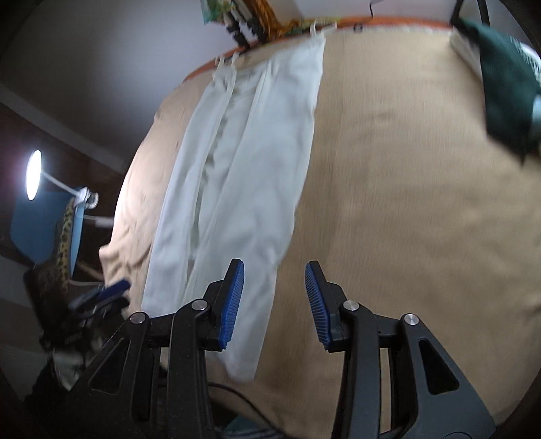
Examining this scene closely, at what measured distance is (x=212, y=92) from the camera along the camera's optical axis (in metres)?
0.313

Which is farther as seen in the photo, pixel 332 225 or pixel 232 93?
pixel 232 93

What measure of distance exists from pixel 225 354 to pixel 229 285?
13.2 centimetres

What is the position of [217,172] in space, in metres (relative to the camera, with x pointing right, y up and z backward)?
(-0.068, 0.060, -0.263)

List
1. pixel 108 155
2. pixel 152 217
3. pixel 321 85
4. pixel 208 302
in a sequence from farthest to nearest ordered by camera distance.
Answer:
pixel 108 155 > pixel 152 217 > pixel 321 85 > pixel 208 302

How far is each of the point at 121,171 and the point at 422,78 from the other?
1.986 meters

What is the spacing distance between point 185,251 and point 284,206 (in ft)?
0.443

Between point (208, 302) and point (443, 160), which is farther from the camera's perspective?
point (443, 160)

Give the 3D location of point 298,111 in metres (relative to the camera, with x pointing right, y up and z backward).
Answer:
(0.035, 0.133, -0.237)

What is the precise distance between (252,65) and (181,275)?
36.8 cm

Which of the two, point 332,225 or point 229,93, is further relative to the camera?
point 229,93

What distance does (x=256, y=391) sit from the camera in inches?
6.02

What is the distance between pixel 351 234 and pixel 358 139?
97 millimetres

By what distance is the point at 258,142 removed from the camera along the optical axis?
9.76 inches

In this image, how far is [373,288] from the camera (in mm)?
147

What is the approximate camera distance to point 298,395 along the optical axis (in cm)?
13.6

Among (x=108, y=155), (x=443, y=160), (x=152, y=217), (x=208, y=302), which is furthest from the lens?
(x=108, y=155)

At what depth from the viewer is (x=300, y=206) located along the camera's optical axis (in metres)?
0.193

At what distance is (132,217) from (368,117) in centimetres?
42.8

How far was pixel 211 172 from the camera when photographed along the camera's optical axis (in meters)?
0.269

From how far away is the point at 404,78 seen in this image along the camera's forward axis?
174mm

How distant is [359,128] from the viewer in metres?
0.190

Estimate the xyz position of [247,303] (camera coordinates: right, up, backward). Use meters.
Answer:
(-0.021, -0.078, -0.180)
